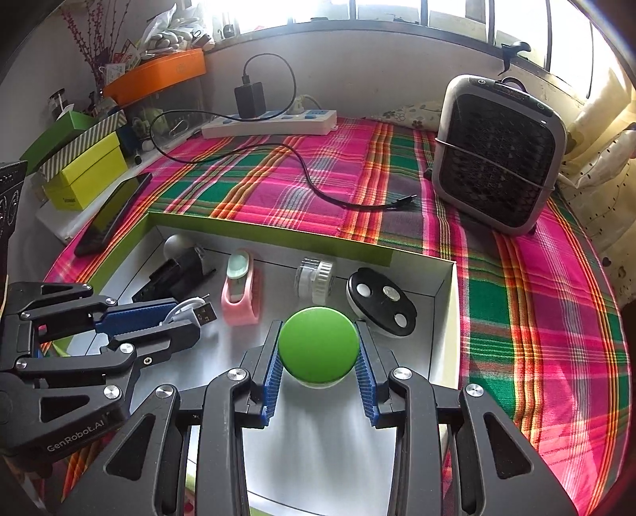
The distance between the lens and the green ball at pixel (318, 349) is 3.7 in.
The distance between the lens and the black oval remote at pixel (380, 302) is 4.9 in.
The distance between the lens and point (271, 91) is 17.4 in.
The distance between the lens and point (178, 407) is 2.4 in.
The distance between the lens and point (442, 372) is 3.8 in.
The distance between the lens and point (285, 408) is 4.3 in.
